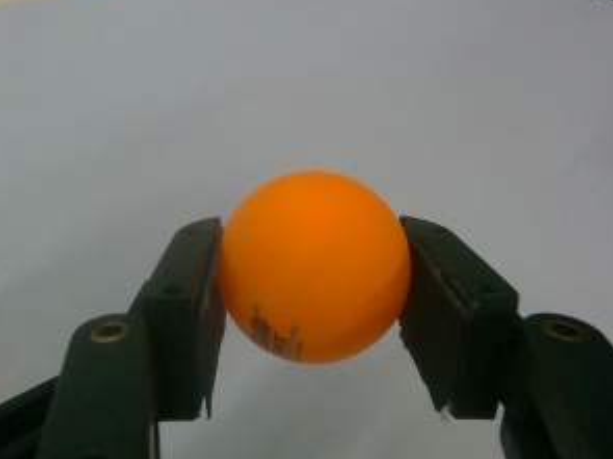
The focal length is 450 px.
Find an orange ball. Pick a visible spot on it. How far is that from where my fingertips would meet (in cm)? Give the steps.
Where the fingertips would meet: pixel (304, 256), depth ≈ 11.4 cm
Orange ball: pixel (312, 277), depth ≈ 7.3 cm
Ahead = object depth − fingertip depth = 7.3 − 11.4 = -4.1 cm
Right of the fingertips ≈ -0.2 cm
Down from the fingertips ≈ 0.1 cm
Total distance = √(ahead² + right² + down²) = √((-4.1)² + (-0.2)² + 0.1²) = 4.1 cm
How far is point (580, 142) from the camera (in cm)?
28.7
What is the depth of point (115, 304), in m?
0.19
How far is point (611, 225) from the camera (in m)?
0.25
